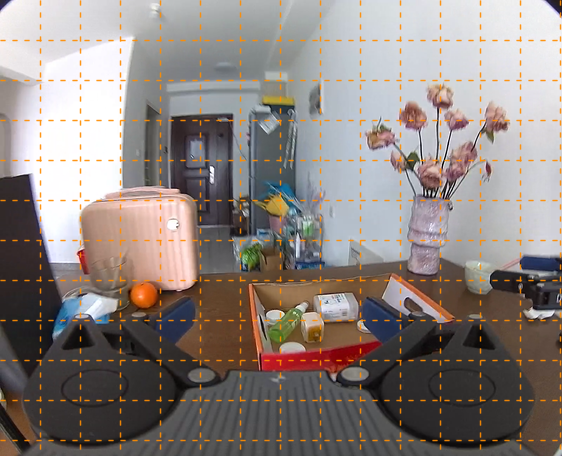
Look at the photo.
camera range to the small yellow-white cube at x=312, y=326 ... 421mm
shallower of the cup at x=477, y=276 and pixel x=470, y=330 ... pixel x=470, y=330
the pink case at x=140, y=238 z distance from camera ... 544mm
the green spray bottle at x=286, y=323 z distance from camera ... 447mm
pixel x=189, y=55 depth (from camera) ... 2769mm
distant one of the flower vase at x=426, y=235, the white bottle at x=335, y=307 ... the flower vase
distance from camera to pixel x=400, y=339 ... 75mm
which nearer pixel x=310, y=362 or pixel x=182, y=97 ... pixel x=310, y=362
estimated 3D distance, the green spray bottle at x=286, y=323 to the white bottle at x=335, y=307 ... 100mm
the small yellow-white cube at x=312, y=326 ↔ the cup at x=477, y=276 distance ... 491mm
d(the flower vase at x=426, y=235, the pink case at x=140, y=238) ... 768mm
